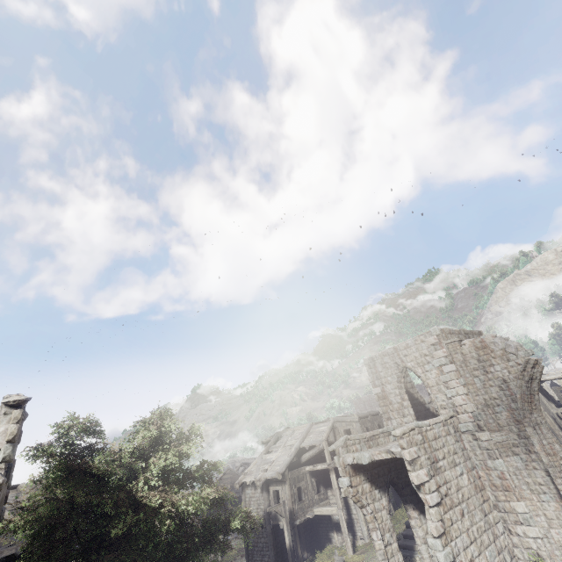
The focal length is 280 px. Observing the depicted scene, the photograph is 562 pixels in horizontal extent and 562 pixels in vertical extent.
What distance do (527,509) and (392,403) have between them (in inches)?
287

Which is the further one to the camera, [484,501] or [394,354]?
[394,354]

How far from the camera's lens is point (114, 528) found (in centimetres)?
1003

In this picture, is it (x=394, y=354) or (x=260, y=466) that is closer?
(x=394, y=354)

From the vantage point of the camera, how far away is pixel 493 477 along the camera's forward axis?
1352 centimetres

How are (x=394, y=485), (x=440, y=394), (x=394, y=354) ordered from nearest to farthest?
1. (x=394, y=485)
2. (x=440, y=394)
3. (x=394, y=354)

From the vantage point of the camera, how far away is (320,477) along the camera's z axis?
77.6 ft

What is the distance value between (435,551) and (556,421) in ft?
69.5

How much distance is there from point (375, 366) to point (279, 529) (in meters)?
14.6

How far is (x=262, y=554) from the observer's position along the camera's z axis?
2066cm

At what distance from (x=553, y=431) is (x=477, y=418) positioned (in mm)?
12745

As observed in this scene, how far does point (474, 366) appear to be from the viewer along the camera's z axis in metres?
15.2

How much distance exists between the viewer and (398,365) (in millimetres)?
18375

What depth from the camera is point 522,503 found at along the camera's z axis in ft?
41.1

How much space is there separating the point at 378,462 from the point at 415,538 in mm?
3734

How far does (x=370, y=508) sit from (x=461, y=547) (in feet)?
12.0

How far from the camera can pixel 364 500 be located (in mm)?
13523

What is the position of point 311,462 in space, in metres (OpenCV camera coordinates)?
(2.72, 16.28, 25.23)

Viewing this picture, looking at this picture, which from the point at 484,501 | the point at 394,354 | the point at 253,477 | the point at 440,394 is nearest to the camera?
the point at 484,501

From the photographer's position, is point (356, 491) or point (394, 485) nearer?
point (356, 491)

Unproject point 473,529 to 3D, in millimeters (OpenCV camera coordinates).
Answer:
(8253, 10621, 12031)

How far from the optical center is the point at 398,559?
42.3 ft

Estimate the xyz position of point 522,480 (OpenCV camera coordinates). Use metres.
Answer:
(11.04, 9.15, 12.88)
